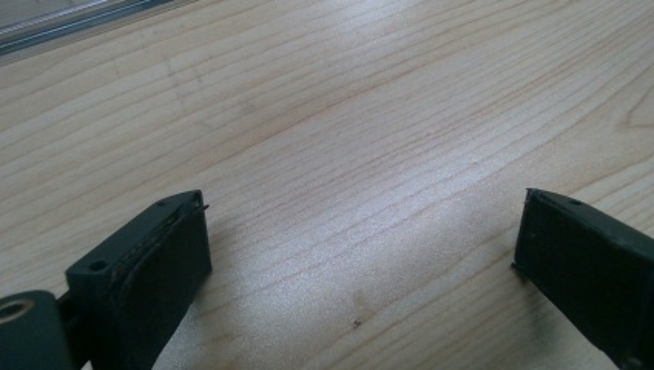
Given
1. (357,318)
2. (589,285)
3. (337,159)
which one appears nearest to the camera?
(589,285)

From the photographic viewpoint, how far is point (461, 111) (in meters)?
0.12

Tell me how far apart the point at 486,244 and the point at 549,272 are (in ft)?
0.07

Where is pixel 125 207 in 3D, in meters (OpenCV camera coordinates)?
(-0.064, 0.007, 0.106)

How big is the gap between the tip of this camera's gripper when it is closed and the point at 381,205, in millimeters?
11

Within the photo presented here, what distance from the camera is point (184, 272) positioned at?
75 millimetres

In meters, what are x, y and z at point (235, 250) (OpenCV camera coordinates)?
(-0.028, 0.020, 0.100)

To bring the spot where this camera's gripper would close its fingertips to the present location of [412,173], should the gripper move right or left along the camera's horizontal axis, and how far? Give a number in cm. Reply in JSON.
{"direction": "right", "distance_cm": 1.8}

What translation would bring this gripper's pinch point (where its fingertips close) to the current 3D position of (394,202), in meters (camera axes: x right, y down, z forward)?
(0.012, -0.002, -0.008)

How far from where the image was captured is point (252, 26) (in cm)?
13.9

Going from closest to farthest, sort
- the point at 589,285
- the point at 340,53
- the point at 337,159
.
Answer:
the point at 589,285, the point at 337,159, the point at 340,53

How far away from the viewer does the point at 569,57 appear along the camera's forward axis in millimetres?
131

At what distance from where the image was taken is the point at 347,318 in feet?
0.30

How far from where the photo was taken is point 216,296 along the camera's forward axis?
95mm

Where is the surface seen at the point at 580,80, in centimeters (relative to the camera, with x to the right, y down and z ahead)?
(9.6, -4.0, 12.6)

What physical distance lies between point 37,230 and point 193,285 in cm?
6.3

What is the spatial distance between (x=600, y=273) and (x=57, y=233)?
14.3 cm

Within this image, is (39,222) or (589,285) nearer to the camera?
(589,285)

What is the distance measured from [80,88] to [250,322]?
110 mm

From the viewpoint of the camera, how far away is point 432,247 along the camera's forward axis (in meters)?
0.10

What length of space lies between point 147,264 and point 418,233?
0.07 m

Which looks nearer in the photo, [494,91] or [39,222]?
[39,222]

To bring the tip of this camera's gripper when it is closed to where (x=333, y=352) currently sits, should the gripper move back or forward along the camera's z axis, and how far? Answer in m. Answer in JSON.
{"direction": "back", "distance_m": 0.025}

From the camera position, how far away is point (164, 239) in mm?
67

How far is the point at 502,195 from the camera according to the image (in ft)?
0.35

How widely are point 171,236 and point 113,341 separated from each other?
21 mm
